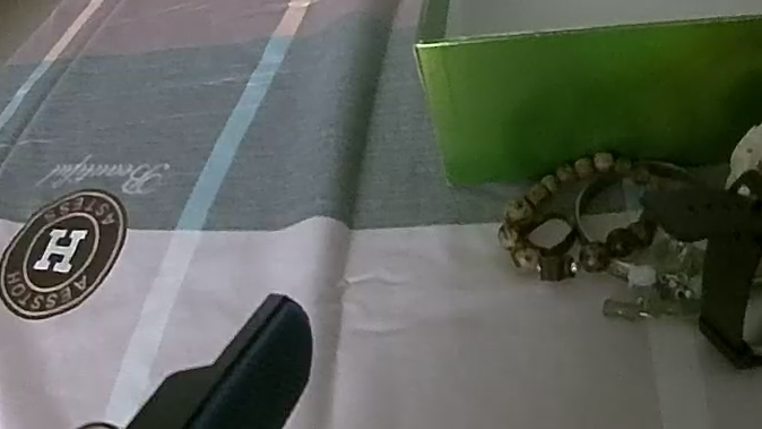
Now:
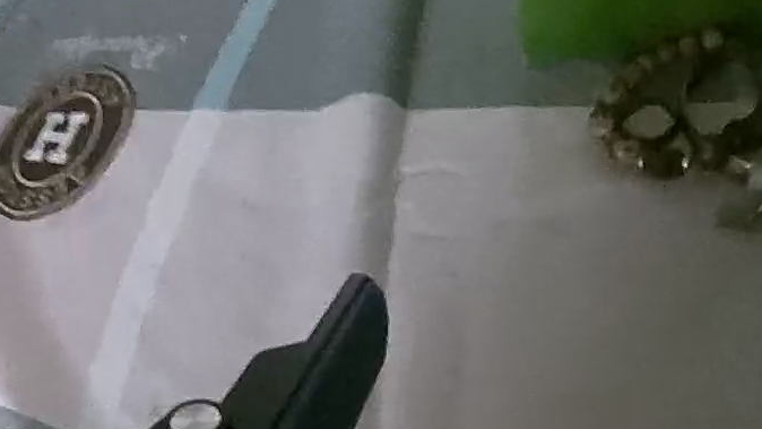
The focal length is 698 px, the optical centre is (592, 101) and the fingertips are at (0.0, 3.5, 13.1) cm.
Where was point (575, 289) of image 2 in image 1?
[485, 371]
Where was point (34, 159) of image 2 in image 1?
[41, 268]
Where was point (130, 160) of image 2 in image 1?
[125, 270]
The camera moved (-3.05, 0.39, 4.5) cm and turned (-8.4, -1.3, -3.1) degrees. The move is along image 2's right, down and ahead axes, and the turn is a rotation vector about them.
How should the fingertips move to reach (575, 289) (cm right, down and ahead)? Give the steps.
In image 1: (485, 371)
Lens distortion: too large to triangulate
Estimated depth ≈ 19.2 cm
Right of the camera = (x - centre x) × depth / focal length = (575 - 592) × 19.2 / 698 = -0.5 cm
Down from the camera = (y - centre y) × depth / focal length = (289 - 101) × 19.2 / 698 = 5.2 cm
Offset = (right, down, depth) - fingertips = (-0.5, 5.2, 19.2) - (0.0, 3.5, 13.1) = (-0.5, 1.7, 6.1) cm
Between the fingers? no
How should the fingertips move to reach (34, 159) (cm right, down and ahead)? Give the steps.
In image 1: (41, 268)
Lens distortion: too large to triangulate
Estimated depth ≈ 22.1 cm
Right of the camera ≈ -23.3 cm
Down from the camera ≈ 2.4 cm
Offset = (right, down, depth) - fingertips = (-23.3, 2.4, 22.1) - (0.0, 3.5, 13.1) = (-23.3, -1.1, 9.0) cm
Between the fingers? no
